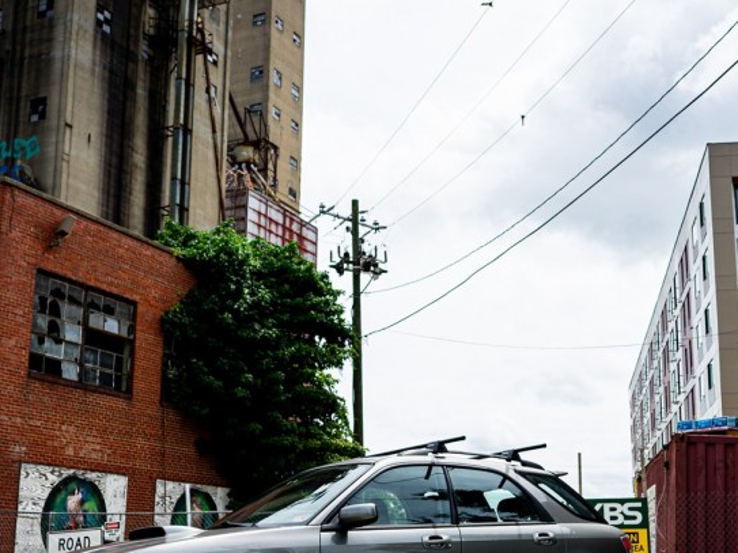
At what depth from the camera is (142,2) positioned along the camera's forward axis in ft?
159

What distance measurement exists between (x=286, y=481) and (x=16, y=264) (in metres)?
12.2

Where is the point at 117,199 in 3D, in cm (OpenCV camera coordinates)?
(-1048, -321, 4561)

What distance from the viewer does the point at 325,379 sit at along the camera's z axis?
987 inches

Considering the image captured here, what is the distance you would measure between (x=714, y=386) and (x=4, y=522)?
1490 inches

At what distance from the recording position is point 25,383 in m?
19.0

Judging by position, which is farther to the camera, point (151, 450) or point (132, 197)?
point (132, 197)

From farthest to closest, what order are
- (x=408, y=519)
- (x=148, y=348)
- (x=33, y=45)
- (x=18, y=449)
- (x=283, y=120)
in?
(x=283, y=120), (x=33, y=45), (x=148, y=348), (x=18, y=449), (x=408, y=519)

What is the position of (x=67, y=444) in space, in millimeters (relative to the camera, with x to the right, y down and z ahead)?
(-5484, 3075, 19659)

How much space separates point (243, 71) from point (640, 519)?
58.0m

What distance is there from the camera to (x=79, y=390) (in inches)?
793

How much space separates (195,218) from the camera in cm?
4906

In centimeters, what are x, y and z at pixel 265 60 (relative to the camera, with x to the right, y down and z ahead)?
(-661, -1387, 7037)

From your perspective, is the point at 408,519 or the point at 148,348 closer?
the point at 408,519

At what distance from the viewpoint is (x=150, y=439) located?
854 inches

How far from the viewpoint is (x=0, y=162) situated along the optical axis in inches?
1767

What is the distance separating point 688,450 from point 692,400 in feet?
150

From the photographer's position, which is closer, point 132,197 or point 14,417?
point 14,417

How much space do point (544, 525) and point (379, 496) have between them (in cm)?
144

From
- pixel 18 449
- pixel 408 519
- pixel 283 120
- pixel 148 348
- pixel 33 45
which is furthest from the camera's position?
pixel 283 120

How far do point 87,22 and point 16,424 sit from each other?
97.6 ft

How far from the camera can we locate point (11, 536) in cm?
1815

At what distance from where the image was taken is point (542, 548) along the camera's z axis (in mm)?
8026
